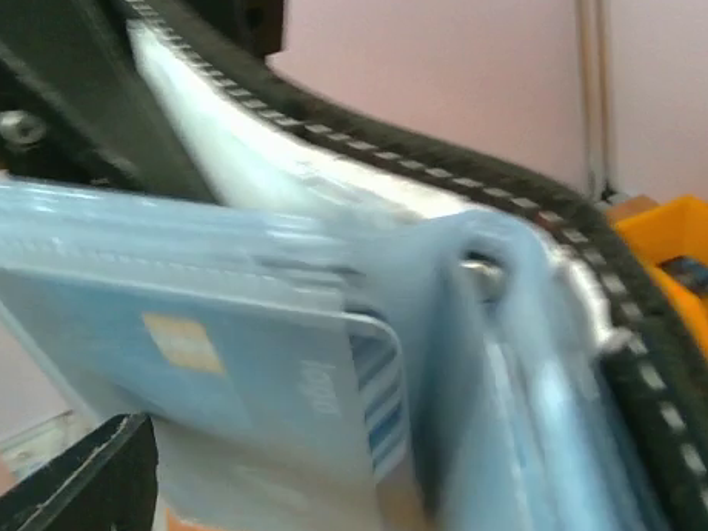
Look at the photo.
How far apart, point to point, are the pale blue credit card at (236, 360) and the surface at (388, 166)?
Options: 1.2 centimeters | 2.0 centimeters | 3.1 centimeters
3.1 centimeters
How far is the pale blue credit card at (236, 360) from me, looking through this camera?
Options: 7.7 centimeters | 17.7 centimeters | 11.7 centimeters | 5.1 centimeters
7.7 centimeters
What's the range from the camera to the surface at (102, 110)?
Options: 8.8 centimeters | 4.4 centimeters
8.8 centimeters
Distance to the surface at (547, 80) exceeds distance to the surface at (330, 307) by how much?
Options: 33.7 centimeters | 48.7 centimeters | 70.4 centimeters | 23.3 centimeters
70.4 centimeters
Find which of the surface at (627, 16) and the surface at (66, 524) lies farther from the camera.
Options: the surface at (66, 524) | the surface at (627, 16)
the surface at (627, 16)
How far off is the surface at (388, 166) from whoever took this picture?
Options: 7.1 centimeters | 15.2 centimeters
7.1 centimeters
